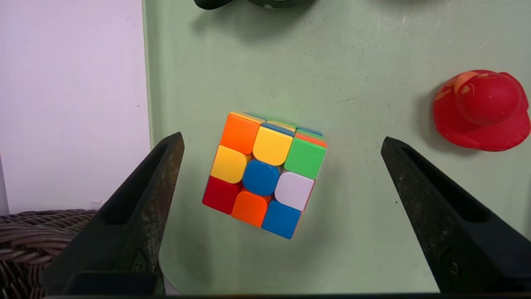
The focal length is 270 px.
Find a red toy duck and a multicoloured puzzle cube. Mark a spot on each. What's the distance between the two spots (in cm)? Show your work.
Red toy duck: at (481, 109), depth ≈ 13.2 cm
Multicoloured puzzle cube: at (263, 174), depth ≈ 14.5 cm
Gap in the image plane ≈ 11.4 cm
Depth gap = 14.5 - 13.2 = 1.3 cm
Total distance = sqrt(gap in the image plane^2 + depth gap^2) = sqrt(11.4^2 + 1.3^2) = 11.5 cm
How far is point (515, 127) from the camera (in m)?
0.143
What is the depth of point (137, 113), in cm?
21.9
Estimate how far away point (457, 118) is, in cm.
14.8
